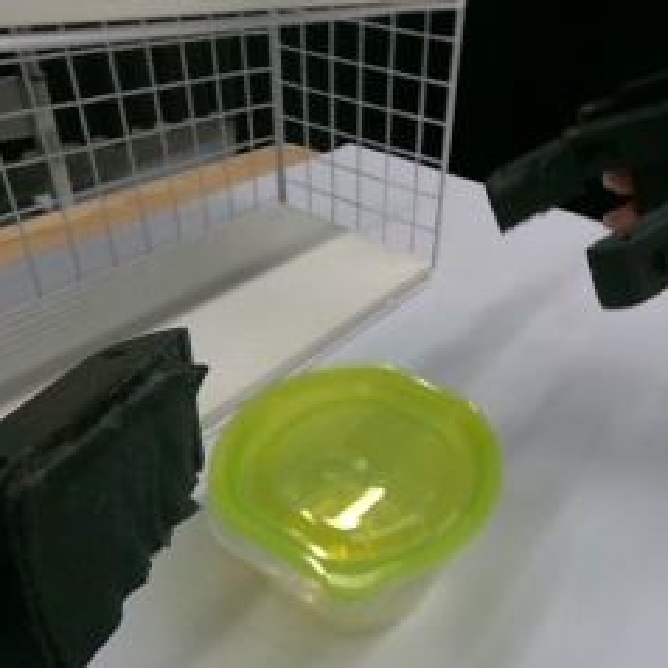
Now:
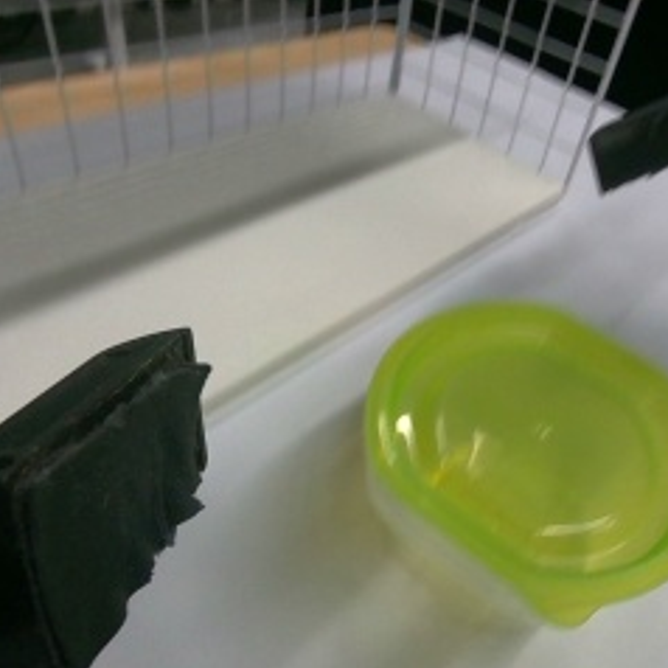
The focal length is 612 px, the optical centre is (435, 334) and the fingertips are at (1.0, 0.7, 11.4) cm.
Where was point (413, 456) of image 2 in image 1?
[255, 503]
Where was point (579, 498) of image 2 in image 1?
[389, 506]
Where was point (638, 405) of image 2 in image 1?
[443, 425]
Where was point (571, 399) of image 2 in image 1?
[389, 433]
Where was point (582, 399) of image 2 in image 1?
[398, 431]
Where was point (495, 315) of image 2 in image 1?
[326, 377]
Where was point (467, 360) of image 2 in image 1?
[301, 417]
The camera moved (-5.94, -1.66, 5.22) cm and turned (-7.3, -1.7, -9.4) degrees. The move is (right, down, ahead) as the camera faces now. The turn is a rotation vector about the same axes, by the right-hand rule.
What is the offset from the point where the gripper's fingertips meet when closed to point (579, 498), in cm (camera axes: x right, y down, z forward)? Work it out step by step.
Match in image 1: (389, 506)
Lens distortion: small
Corrected for the turn = (389, 506) rotated by (7.3, 1.7, 9.4) degrees = (388, 416)
Shift in x = 388 - 579 = -191 px
Pixels from centre = 388 - 435 = -47 px
Depth = (focal length × move right - pixels from centre × move ahead) / shift = (612 × (-5.94) - (-47) × 5.22) / (-191) = (-3635.28 - (-245.34)) / (-191) = -3389.94 / (-191) = 17.7 cm
Right of the camera = (x - centre x) × depth / focal length = (579 - 435) × 17.7 / 612 = 4.2 cm
Down from the camera = (y - centre y) × depth / focal length = (498 - 334) × 17.7 / 612 = 4.7 cm
Offset = (right, down, depth) - fingertips = (4.2, 4.7, 17.7) - (1.0, 0.7, 11.4) = (3.2, 4.0, 6.3) cm
Would the fingertips close on that exact spot? no
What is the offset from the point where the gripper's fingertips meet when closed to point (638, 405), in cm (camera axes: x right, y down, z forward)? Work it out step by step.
Match in image 1: (443, 425)
Lens distortion: small
Corrected for the turn = (443, 425) rotated by (7.3, 1.7, 9.4) degrees = (452, 348)
Shift in x = 452 - 638 = -186 px
Pixels from centre = 452 - 435 = 17 px
Depth = (focal length × move right - pixels from centre × move ahead) / shift = (612 × (-5.94) - 17 × 5.22) / (-186) = (-3635.28 - 88.74) / (-186) = -3724.02 / (-186) = 20.0 cm
Right of the camera = (x - centre x) × depth / focal length = (638 - 435) × 20.0 / 612 = 6.6 cm
Down from the camera = (y - centre y) × depth / focal length = (405 - 334) × 20.0 / 612 = 2.3 cm
Offset = (right, down, depth) - fingertips = (6.6, 2.3, 20.0) - (1.0, 0.7, 11.4) = (5.6, 1.6, 8.6) cm
Would the fingertips close on that exact spot? no
